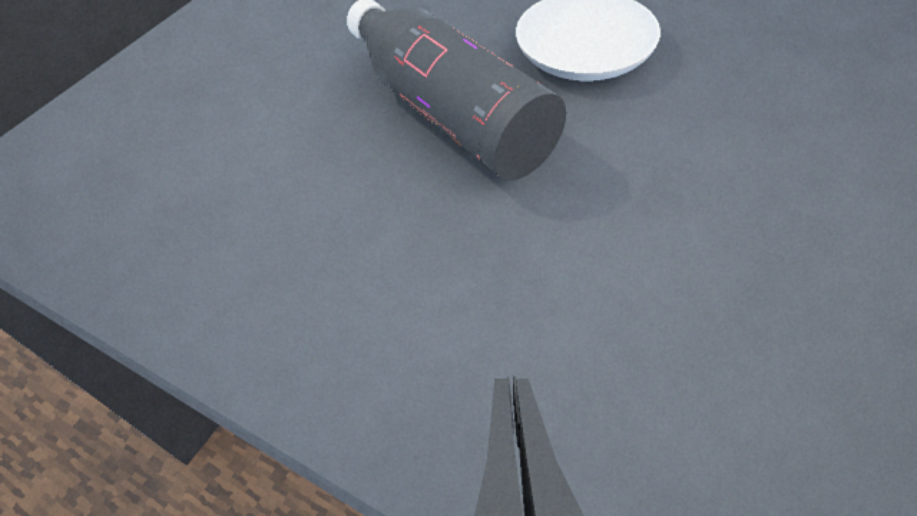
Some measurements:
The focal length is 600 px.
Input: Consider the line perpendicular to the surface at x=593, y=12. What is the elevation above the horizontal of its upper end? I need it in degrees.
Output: 50
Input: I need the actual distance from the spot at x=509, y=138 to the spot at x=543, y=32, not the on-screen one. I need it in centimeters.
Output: 18
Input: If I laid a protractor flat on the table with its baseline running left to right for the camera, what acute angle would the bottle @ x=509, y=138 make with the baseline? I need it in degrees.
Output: 51
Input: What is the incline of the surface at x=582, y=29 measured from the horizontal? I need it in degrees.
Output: 1
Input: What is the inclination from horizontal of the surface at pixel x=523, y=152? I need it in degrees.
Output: 90
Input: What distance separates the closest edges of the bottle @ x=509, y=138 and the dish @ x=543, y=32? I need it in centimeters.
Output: 4
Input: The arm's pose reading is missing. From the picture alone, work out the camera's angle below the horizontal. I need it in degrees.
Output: 53
